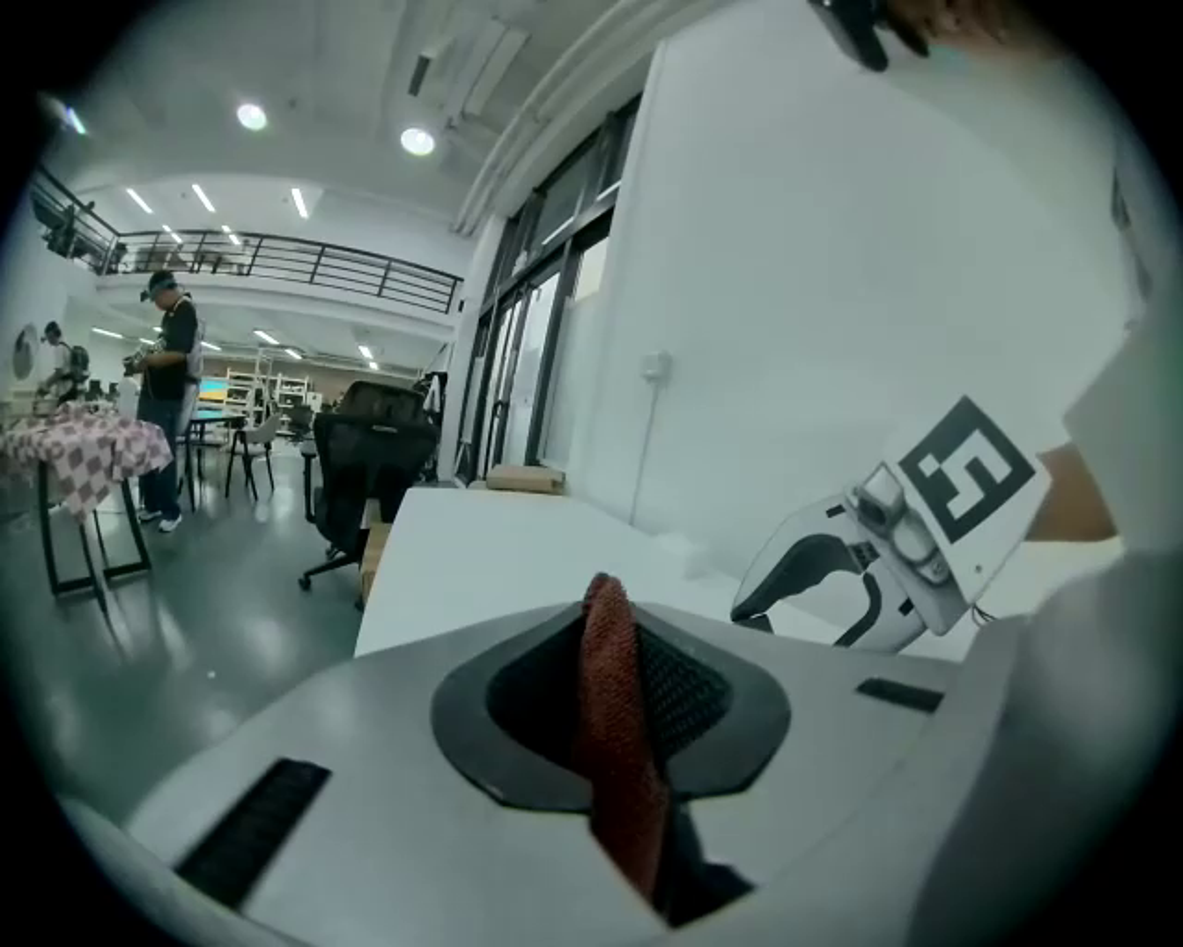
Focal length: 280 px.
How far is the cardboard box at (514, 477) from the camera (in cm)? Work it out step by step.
Physical size ≈ 29.3 cm
Opposite edges: (487, 476), (562, 481)
Size in the image = √((562 − 487)² + (481 − 476)²) = 75 px
Distance from the camera = focal length × physical size / size in the image = 280 × 29.3 / 75 = 109.4 cm
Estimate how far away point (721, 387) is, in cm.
65.7
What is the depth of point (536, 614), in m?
0.090
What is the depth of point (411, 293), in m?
3.450
